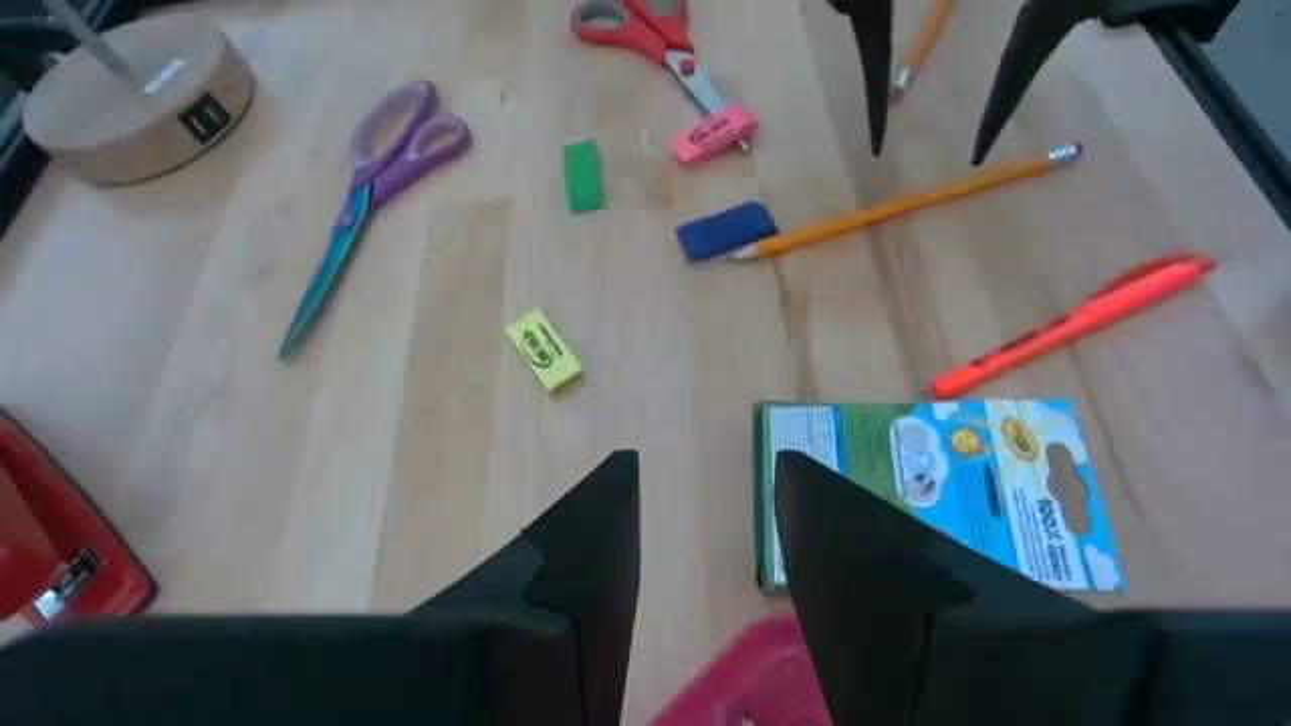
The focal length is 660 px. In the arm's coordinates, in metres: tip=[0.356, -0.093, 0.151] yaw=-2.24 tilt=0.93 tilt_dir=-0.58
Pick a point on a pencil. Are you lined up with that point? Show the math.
Pencil: pixel (1064, 154)
Spot straight below the gripper: (728, 651)
Gap right in the image ≈ 0.185 m
Gap up in the image ≈ 0.228 m
Image right, in the arm's axes = (cos(yaw), sin(yaw)) = (cos(-2.24), sin(-2.24)) = (-0.620, -0.784)
Image up, in the arm's axes = (-sin(yaw), cos(yaw)) = (0.784, -0.620)
Move = gap right × image right + gap up × image up = 0.185 × (-0.620, -0.784) + 0.228 × (0.784, -0.620) = (0.064, -0.286) m
Goal = tip + move = (0.356, -0.093) + (0.064, -0.286) = (0.420, -0.379) m
Length of the move = √(0.064² + (-0.286)²) = 0.293 m
Lined up (within 0.02 m)? 0.293 ≥ 0.02, so no
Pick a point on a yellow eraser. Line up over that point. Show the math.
Yellow eraser: pixel (535, 339)
Spot straight below the gripper: (728, 651)
Gap right in the image ≈ -0.084 m
Gap up in the image ≈ 0.140 m
Image right, in the arm's axes = (cos(yaw), sin(yaw)) = (cos(-2.24), sin(-2.24)) = (-0.620, -0.784)
Image up, in the arm's axes = (-sin(yaw), cos(yaw)) = (0.784, -0.620)
Move = gap right × image right + gap up × image up = -0.084 × (-0.620, -0.784) + 0.140 × (0.784, -0.620) = (0.162, -0.021) m
Goal = tip + move = (0.356, -0.093) + (0.162, -0.021) = (0.518, -0.114) m
Length of the move = √(0.162² + (-0.021)²) = 0.163 m
Lined up to begin with (within 0.02 m)? 0.163 ≥ 0.02, so no
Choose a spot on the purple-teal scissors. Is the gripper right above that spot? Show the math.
Purple-teal scissors: pixel (432, 142)
Spot straight below the gripper: (728, 651)
Gap right in the image ≈ -0.165 m
Gap up in the image ≈ 0.297 m
Image right, in the arm's axes = (cos(yaw), sin(yaw)) = (cos(-2.24), sin(-2.24)) = (-0.620, -0.784)
Image up, in the arm's axes = (-sin(yaw), cos(yaw)) = (0.784, -0.620)
Move = gap right × image right + gap up × image up = -0.165 × (-0.620, -0.784) + 0.297 × (0.784, -0.620) = (0.335, -0.055) m
Goal = tip + move = (0.356, -0.093) + (0.335, -0.055) = (0.691, -0.148) m
Length of the move = √(0.335² + (-0.055)²) = 0.339 m
Lined up (within 0.02 m)? 0.339 ≥ 0.02, so no
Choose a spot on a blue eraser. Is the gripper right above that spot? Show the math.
Blue eraser: pixel (715, 234)
Spot straight below the gripper: (728, 651)
Gap right in the image ≈ 0.005 m
Gap up in the image ≈ 0.195 m
Image right, in the arm's axes = (cos(yaw), sin(yaw)) = (cos(-2.24), sin(-2.24)) = (-0.620, -0.784)
Image up, in the arm's axes = (-sin(yaw), cos(yaw)) = (0.784, -0.620)
Move = gap right × image right + gap up × image up = 0.005 × (-0.620, -0.784) + 0.195 × (0.784, -0.620) = (0.150, -0.125) m
Goal = tip + move = (0.356, -0.093) + (0.150, -0.125) = (0.506, -0.218) m
Length of the move = √(0.150² + (-0.125)²) = 0.195 m
Lined up (within 0.02 m)? 0.195 ≥ 0.02, so no
